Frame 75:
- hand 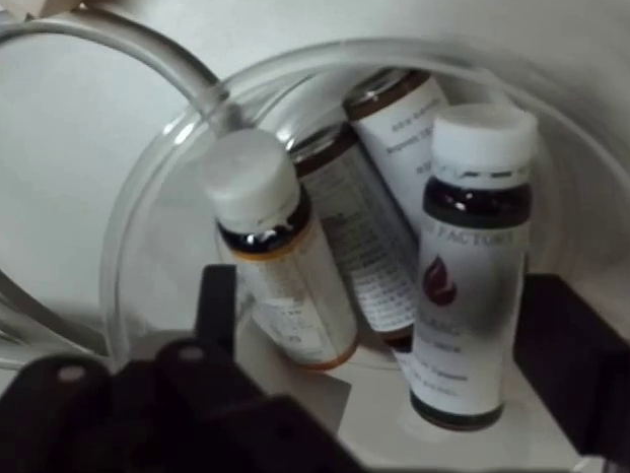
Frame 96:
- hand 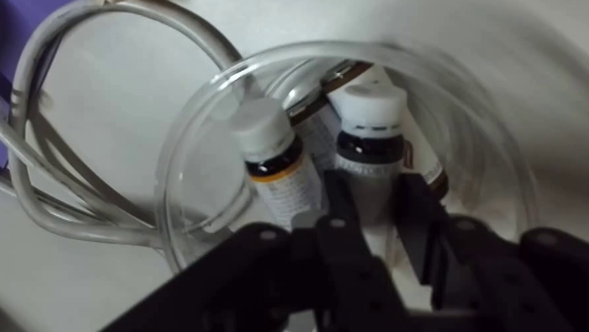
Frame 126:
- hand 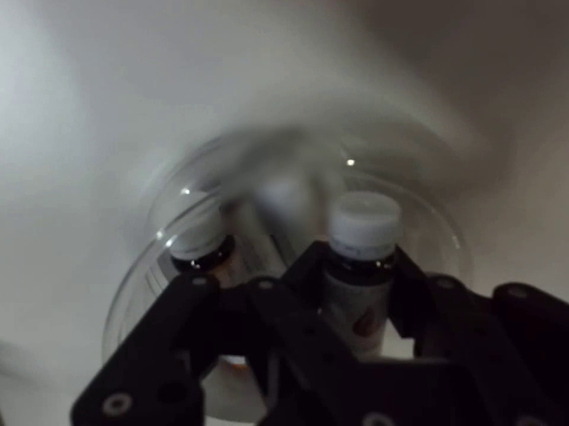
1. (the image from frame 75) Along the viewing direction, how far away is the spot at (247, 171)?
approximately 17.0 cm
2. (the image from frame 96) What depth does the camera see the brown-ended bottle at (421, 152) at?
approximately 20.2 cm
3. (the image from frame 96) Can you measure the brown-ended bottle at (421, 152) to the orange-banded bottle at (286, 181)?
approximately 6.2 cm
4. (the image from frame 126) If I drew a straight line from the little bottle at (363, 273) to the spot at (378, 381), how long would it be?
approximately 6.3 cm
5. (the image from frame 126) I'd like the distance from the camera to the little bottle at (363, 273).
approximately 14.1 cm
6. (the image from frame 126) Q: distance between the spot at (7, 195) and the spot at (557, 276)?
approximately 26.6 cm
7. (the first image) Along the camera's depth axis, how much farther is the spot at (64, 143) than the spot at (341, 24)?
approximately 3.5 cm
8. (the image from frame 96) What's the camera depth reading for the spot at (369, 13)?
approximately 19.6 cm
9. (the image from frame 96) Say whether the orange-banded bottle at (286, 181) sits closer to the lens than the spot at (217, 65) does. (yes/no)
yes
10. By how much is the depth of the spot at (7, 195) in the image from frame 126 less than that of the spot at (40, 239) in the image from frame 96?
14.8 cm
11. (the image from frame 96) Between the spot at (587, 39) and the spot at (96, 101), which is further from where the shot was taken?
the spot at (96, 101)
